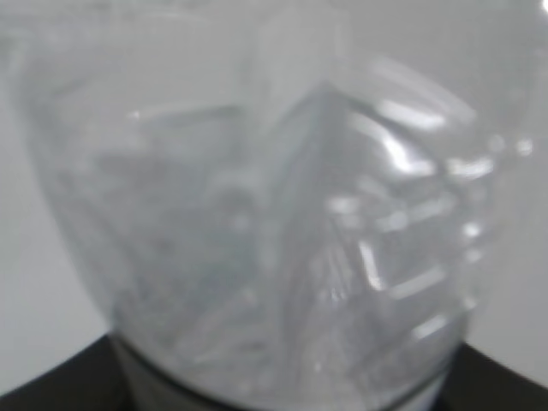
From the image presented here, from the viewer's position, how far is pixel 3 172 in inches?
7.33
